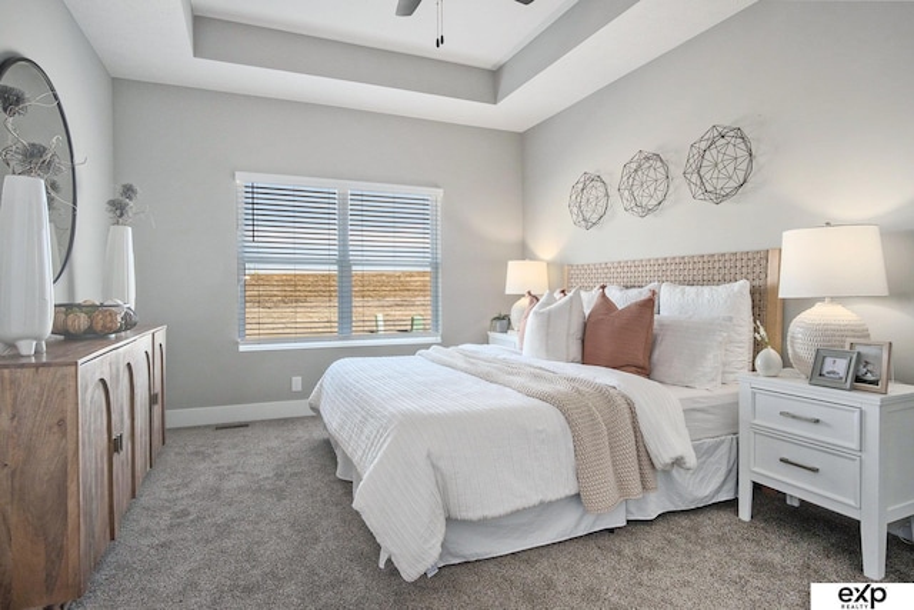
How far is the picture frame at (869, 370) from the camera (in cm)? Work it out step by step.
Opposite edges: (869, 340), (869, 392)
Physical size: about 20.2 cm
Size in pixels = 392 - 340 = 52 px
Focal length: about 500 px
Depth = focal length * physical size / size in pixels = 500 * 20.2 / 52 = 194.2 cm
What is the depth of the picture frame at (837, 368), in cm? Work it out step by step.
Opposite edges: (812, 364), (855, 372)
Physical size: about 18.0 cm
Size in pixels = sqrt((855 - 812)^2 + (372 - 364)^2) = 44 px
Depth = focal length * physical size / size in pixels = 500 * 18.0 / 44 = 204.5 cm
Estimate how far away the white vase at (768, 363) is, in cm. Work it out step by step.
Opposite edges: (769, 346), (768, 377)
Physical size: about 14.4 cm
Size in pixels = sqrt((769 - 768)^2 + (377 - 346)^2) = 31 px
Depth = focal length * physical size / size in pixels = 500 * 14.4 / 31 = 232.3 cm
